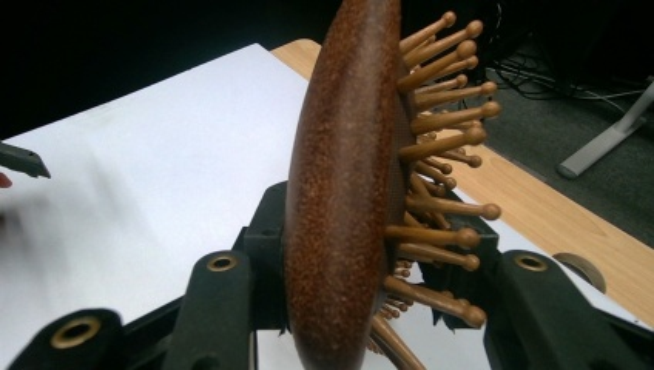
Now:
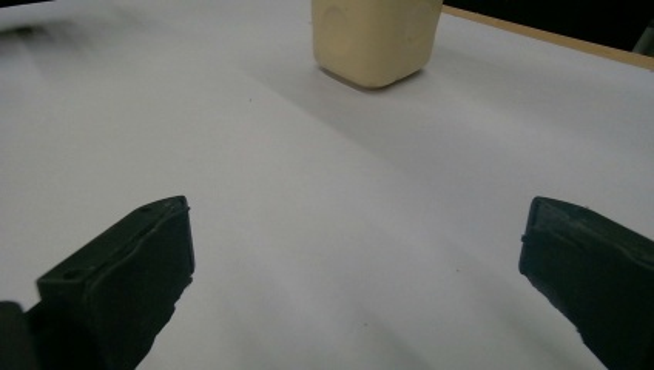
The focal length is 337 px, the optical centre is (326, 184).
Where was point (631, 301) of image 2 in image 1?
on the gripper
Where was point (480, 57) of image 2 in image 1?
hidden
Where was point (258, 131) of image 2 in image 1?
out of view
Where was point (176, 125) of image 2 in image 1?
out of view
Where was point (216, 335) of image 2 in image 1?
out of view
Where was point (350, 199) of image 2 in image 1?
out of view
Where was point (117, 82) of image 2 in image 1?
hidden
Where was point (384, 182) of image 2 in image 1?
out of view
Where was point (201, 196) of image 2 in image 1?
out of view
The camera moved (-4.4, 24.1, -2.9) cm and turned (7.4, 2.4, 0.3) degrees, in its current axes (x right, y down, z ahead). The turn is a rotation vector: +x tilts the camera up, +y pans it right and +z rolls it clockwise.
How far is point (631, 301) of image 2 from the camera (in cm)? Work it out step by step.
Same point in image 1: it moves with the camera, so can't triangulate
Depth by eye ≈ 6.1 cm
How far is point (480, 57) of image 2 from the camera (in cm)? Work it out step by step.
Same point in image 1: hidden, so can't triangulate
Depth by eye ≈ 31.4 cm
